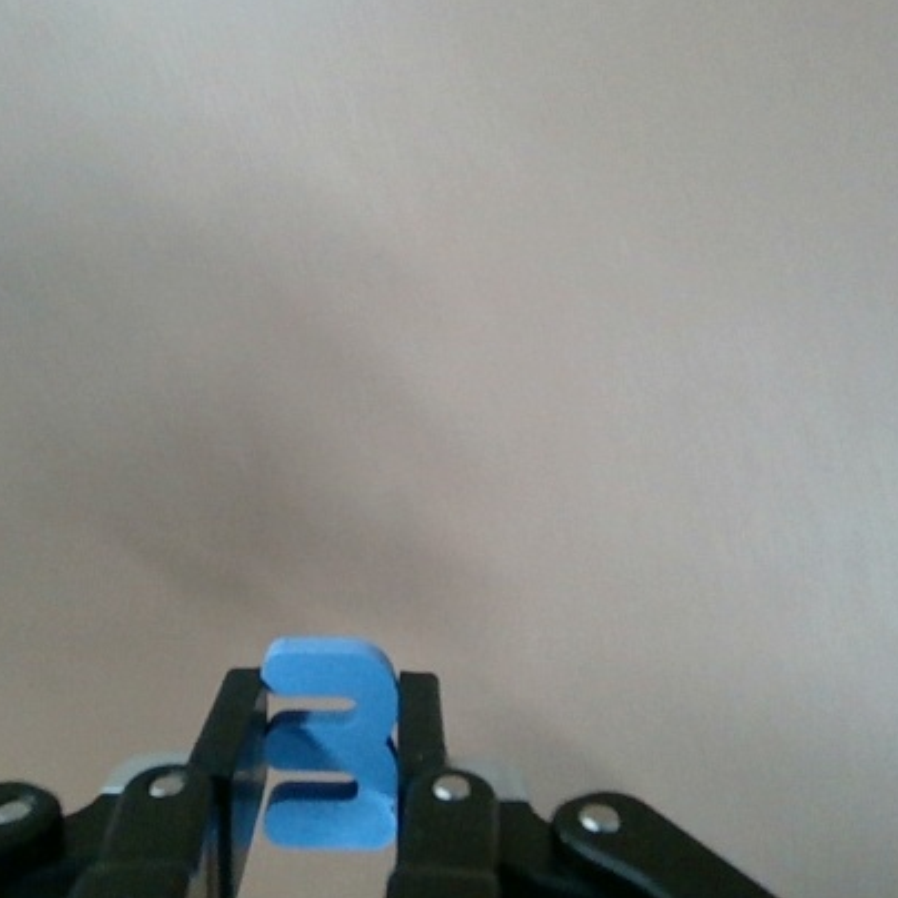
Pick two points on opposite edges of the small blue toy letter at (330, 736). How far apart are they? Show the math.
Actual size ≈ 3.8 cm
Edges: (330, 639), (330, 847)
Size in the image = 847 - 639 = 208 px
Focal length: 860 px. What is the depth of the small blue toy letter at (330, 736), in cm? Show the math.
Distance from the camera = focal length · actual size / size in the image = 860 · 3.8 / 208 = 15.7 cm
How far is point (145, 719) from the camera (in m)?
0.240
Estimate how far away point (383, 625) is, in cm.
22.9
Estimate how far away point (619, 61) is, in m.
0.214
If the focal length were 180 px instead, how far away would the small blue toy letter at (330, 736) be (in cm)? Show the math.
Distance from the camera = focal length · actual size / size in the image = 180 · 3.8 / 208 = 3.3 cm
